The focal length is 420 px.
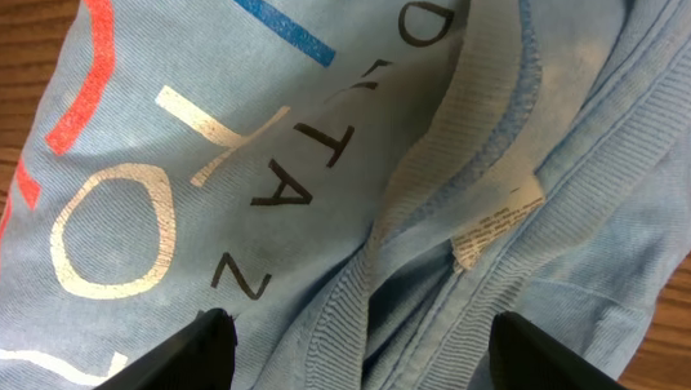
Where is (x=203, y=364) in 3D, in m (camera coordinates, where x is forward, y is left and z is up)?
(0.080, 0.027, -0.032)

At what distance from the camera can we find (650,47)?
0.087m

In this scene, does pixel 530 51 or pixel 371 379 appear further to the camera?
pixel 371 379

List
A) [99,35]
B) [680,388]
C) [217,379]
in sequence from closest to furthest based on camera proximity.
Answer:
[217,379]
[99,35]
[680,388]

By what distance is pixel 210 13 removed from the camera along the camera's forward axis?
0.109 metres

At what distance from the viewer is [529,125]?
3.62 inches

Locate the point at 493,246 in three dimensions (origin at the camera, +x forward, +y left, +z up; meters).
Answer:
(0.110, -0.039, -0.013)

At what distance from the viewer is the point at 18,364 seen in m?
0.118

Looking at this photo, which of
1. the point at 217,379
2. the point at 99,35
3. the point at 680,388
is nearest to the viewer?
the point at 217,379

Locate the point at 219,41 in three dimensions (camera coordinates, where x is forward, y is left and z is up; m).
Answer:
(0.110, 0.033, 0.040)

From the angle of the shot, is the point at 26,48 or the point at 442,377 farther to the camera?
the point at 26,48

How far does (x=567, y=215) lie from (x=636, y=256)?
2.7 centimetres

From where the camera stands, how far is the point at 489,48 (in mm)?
85

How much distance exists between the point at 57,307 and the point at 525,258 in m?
0.123

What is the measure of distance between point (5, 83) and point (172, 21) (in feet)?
0.370

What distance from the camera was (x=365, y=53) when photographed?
0.371ft

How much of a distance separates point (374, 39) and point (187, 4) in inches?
1.96

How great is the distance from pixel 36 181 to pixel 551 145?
131 millimetres

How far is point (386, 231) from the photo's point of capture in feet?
0.343

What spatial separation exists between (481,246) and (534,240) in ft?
0.048

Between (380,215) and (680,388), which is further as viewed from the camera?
(680,388)

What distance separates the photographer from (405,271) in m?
0.121

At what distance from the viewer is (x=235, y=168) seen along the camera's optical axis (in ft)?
0.322
